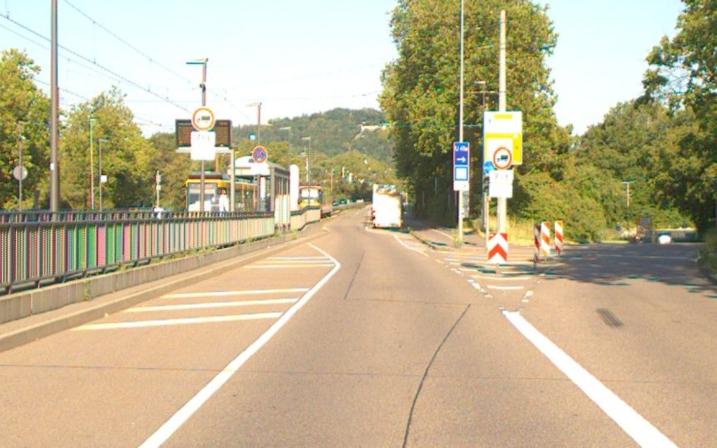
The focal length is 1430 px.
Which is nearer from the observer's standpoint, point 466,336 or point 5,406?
point 5,406

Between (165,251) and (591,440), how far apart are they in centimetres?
1995

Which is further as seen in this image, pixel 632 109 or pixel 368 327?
pixel 632 109

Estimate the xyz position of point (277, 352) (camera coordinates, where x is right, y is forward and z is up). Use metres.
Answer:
(-0.90, 15.95, -1.36)

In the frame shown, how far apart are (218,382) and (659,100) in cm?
6102

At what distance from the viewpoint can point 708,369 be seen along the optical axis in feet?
49.2

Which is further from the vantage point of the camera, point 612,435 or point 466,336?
point 466,336

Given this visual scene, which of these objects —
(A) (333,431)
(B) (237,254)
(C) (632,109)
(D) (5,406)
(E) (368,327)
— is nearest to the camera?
(A) (333,431)

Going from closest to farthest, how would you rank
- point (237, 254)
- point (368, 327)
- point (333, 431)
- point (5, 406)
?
point (333, 431), point (5, 406), point (368, 327), point (237, 254)

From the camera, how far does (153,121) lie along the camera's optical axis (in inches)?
1429

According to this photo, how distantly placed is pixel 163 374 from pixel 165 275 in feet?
48.6

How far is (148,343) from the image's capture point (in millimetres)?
16635

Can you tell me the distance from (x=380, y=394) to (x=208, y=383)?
5.50ft

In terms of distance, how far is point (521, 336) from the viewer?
19075 millimetres

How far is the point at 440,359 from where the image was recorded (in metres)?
15.5

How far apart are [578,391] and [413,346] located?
445 cm

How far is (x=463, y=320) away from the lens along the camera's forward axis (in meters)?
21.6

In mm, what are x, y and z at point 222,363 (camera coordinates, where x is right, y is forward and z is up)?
(-1379, 14697, -1353)

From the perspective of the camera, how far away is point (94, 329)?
725 inches

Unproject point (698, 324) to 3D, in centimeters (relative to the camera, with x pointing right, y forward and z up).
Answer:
(515, 2143, -145)

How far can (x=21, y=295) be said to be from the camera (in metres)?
18.1

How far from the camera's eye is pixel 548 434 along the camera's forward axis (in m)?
10.2

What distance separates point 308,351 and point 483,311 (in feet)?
26.2
